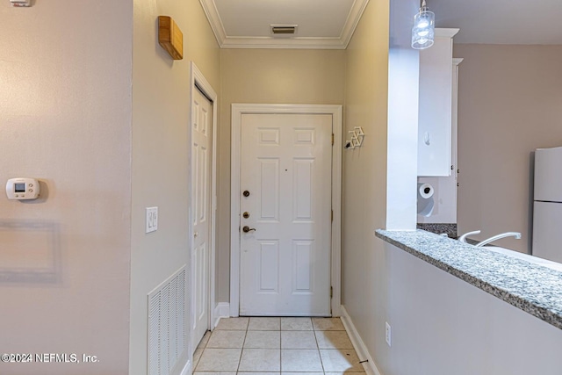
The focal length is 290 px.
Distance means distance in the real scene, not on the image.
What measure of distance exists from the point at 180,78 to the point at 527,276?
186 centimetres

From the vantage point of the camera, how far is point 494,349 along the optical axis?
0.86 m

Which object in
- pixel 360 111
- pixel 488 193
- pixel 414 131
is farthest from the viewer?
pixel 488 193

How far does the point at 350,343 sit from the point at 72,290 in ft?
6.85

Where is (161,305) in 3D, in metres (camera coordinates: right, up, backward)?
(-0.62, -0.61, -1.50)

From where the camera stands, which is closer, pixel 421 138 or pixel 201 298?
pixel 421 138

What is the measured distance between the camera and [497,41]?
9.16 feet

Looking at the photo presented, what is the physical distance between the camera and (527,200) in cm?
283

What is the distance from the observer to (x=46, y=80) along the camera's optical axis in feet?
4.06

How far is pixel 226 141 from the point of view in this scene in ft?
9.50

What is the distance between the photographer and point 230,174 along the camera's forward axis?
9.52ft

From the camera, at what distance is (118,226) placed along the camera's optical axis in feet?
3.98

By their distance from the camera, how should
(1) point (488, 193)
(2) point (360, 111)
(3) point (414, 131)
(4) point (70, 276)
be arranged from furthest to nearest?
(1) point (488, 193) → (2) point (360, 111) → (3) point (414, 131) → (4) point (70, 276)

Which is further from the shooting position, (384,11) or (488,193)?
(488,193)

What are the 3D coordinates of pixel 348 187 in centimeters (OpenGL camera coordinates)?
(64, 0, -274)

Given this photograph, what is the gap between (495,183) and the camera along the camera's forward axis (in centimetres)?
284

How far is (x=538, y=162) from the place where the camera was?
274 cm

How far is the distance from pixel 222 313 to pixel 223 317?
0.14 feet

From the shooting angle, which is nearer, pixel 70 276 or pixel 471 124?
pixel 70 276

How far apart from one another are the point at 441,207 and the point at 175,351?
206 cm

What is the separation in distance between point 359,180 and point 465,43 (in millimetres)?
1852

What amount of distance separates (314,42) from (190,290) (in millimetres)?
2484

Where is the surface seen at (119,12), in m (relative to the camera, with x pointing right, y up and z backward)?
(-0.67, 0.73, -1.20)
